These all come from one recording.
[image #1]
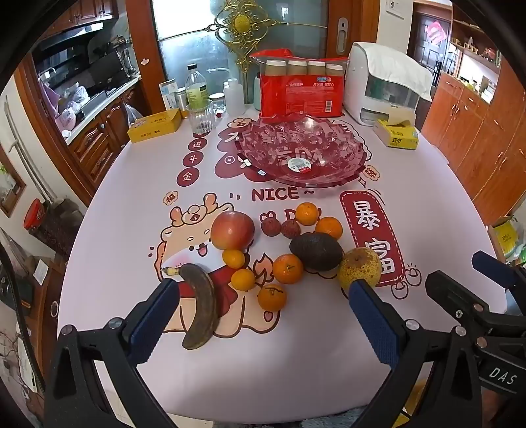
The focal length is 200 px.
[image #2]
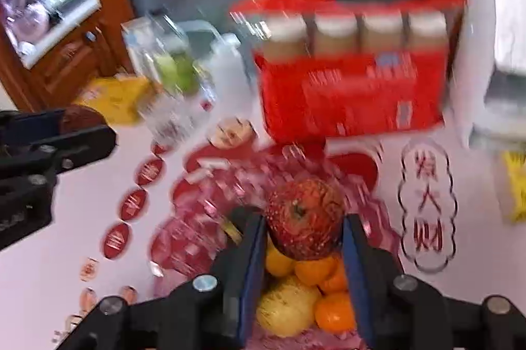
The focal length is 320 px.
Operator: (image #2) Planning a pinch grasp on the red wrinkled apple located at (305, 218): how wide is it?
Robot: 2.9 centimetres.
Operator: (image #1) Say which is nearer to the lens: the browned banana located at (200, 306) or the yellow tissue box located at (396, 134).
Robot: The browned banana.
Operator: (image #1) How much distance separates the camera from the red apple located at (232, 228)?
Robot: 28.9 centimetres.
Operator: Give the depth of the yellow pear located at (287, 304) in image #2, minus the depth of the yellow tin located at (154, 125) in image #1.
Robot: -26.1 centimetres.
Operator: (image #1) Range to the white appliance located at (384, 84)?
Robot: 43.4 centimetres.
